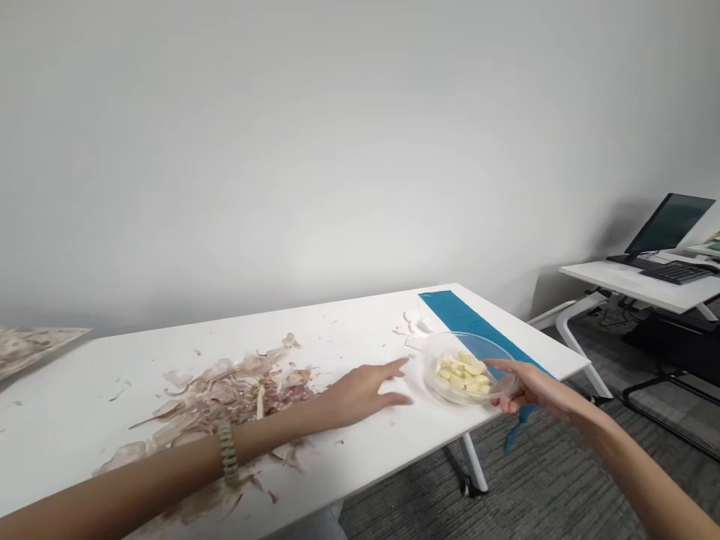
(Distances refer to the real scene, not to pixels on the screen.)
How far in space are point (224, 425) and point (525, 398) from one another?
362 millimetres

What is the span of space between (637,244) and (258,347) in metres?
1.565

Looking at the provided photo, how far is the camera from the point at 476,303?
1.979 ft

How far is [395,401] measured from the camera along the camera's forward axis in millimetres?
282

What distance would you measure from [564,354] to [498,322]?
0.466 feet

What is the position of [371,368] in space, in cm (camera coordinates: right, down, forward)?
(1.6, 16.6, 29.9)

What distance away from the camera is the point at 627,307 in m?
0.894

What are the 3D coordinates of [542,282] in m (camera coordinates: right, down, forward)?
(0.972, 0.087, 1.144)

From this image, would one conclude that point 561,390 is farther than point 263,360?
No

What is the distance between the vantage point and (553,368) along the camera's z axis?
40.4 cm

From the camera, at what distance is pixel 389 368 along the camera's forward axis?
1.008ft

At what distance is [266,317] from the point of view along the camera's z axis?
0.536m

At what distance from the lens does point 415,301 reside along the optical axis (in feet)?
1.998

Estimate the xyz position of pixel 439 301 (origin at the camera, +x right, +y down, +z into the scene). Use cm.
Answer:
(21.5, 11.4, 61.3)

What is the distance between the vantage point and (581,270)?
0.958 m

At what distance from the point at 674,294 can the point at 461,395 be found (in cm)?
106.7

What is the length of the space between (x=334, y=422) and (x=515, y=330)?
0.459 meters

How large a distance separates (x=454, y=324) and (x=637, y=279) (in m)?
0.984

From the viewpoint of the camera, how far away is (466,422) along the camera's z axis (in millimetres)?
307
